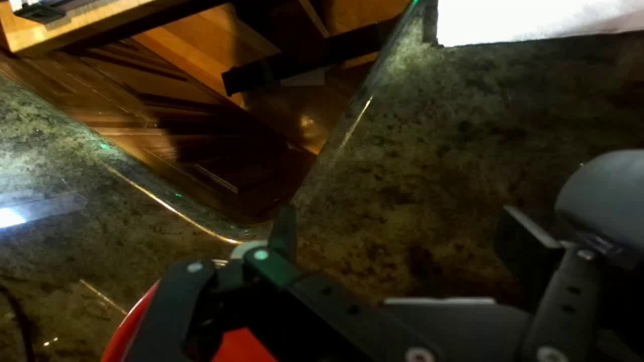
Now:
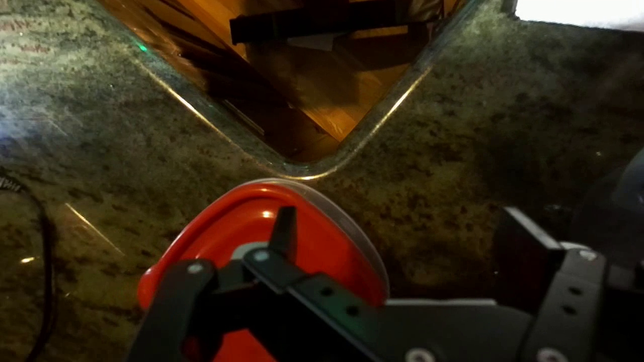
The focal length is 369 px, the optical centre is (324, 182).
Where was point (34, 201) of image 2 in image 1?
[10, 301]
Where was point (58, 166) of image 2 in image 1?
[27, 263]
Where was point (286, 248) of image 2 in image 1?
on the gripper
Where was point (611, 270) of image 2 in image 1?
on the gripper
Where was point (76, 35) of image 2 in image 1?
[26, 137]
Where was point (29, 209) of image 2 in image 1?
[9, 308]
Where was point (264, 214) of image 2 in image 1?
hidden
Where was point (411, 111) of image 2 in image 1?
[352, 159]
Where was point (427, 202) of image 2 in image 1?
[387, 250]
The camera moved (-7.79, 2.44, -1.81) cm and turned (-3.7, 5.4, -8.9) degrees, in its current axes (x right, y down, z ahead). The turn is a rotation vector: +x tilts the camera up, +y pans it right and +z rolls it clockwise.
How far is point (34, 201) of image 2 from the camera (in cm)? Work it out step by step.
In image 1: (10, 301)
Lens distortion: small
With the camera's turn undone = (10, 301) rotated by (3.7, -5.4, 8.9) degrees = (-64, 229)
Shift in x = -64 − 34 = -98 px
Pixels from centre = -64 − 324 = -388 px
Depth = (focal length × move right − pixels from centre × move ahead) / shift = (369 × (-7.79) − (-388) × (-1.81)) / (-98) = (-2874.51 − 702.28) / (-98) = -3576.79 / (-98) = 36.5 cm
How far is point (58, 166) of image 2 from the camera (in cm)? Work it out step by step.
In image 1: (27, 263)
Lens distortion: small
With the camera's turn undone = (27, 263) rotated by (3.7, -5.4, 8.9) degrees = (-40, 191)
Shift in x = -40 − 58 = -98 px
Pixels from centre = -40 − 324 = -364 px
Depth = (focal length × move right − pixels from centre × move ahead) / shift = (369 × (-7.79) − (-364) × (-1.81)) / (-98) = (-2874.51 − 658.84) / (-98) = -3533.35 / (-98) = 36.1 cm
